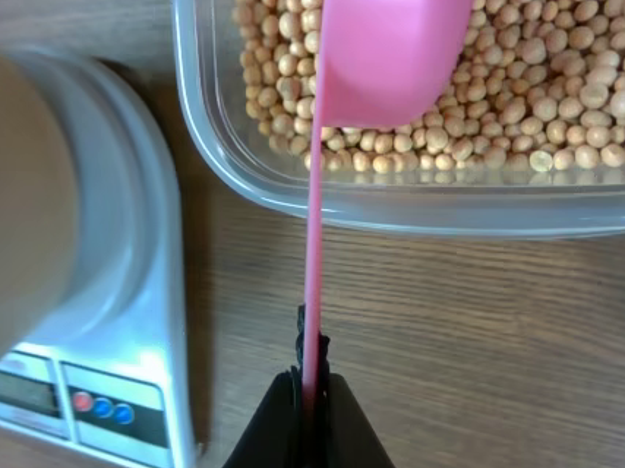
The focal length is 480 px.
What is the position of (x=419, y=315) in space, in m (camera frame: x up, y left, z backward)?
(-0.034, -0.045, -0.202)

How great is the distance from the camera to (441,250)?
194 millimetres

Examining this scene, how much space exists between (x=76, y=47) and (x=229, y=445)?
0.221m

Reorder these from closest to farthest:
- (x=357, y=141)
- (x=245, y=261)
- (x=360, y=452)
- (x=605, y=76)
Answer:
(x=360, y=452)
(x=605, y=76)
(x=357, y=141)
(x=245, y=261)

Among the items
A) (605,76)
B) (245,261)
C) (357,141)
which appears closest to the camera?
(605,76)

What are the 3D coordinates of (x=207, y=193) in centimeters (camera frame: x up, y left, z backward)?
(1.9, 5.1, -22.8)

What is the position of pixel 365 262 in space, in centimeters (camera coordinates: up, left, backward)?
(-1.2, -2.3, -20.6)

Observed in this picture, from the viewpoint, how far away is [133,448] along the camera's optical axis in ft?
0.832

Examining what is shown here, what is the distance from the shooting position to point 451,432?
206 mm

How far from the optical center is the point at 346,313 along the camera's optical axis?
214 mm

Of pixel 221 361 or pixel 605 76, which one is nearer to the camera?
pixel 605 76

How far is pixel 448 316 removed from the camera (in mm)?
197

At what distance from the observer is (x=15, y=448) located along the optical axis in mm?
317

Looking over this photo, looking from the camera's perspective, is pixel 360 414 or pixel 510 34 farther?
pixel 510 34

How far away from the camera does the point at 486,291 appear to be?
0.624 ft

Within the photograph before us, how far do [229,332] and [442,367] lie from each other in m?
0.103

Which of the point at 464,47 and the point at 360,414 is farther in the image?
the point at 464,47

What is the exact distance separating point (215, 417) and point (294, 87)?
177 millimetres

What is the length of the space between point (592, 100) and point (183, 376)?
207 mm

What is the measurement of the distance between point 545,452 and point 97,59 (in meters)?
0.273

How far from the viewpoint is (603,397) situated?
0.596 feet

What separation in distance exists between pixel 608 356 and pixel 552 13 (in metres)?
0.125

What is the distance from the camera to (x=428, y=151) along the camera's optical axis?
0.162 metres
